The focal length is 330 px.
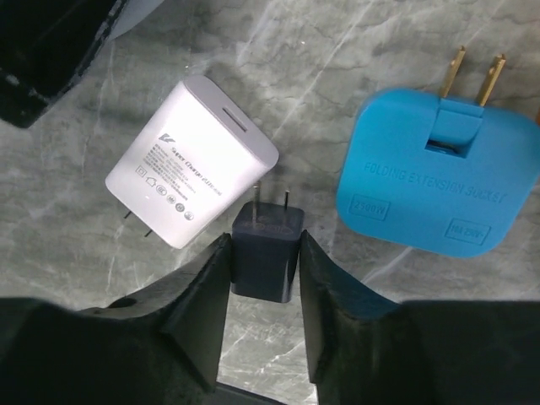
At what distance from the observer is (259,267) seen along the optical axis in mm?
136

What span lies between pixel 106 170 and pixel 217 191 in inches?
2.88

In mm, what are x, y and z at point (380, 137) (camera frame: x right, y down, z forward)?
(37, -22, 117)

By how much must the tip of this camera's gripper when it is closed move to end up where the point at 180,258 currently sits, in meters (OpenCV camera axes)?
(-0.047, 0.013, 0.030)

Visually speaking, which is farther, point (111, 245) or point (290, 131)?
point (111, 245)

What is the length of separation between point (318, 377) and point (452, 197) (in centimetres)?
8.5

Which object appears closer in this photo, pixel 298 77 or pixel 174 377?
pixel 174 377

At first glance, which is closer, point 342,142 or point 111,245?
point 342,142

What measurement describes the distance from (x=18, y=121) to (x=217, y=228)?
0.097 m

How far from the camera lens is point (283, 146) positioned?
5.60 inches

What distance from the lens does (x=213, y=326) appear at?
0.104 meters

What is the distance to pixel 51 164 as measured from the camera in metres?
0.170

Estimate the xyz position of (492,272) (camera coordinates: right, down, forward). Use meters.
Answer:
(0.097, 0.032, 0.148)

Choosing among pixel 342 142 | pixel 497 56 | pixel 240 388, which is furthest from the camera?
pixel 240 388

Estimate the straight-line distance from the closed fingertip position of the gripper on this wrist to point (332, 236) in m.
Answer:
0.032

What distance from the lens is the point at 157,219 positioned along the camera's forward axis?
0.454 feet

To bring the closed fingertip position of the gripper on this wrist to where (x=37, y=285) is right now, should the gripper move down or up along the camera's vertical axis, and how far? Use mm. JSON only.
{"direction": "down", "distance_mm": 37}

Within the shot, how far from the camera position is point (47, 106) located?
8.3cm

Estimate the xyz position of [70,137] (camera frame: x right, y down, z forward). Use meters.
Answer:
(-0.101, -0.031, 0.161)

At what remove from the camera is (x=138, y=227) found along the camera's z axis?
176 millimetres

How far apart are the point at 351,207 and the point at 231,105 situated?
62 mm

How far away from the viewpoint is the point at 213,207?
0.131 meters

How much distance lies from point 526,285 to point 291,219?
0.110m

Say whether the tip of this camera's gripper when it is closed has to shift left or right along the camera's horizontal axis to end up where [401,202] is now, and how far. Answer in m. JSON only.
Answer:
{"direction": "right", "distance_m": 0.052}

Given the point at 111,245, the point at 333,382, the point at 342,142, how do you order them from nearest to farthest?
the point at 333,382 < the point at 342,142 < the point at 111,245

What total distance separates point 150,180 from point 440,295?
0.142m

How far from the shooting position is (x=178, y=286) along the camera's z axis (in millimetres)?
88
